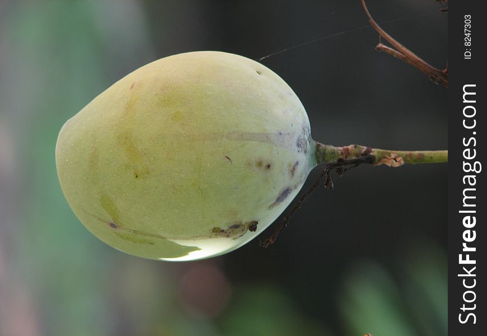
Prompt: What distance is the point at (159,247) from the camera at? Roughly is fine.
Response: 29 cm

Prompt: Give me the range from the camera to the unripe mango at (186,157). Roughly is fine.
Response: 27 cm

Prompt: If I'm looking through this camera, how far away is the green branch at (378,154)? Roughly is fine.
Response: 30 cm

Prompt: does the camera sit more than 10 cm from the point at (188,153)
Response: yes

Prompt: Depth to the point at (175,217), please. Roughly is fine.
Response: 28 cm

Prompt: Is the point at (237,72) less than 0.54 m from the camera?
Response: yes

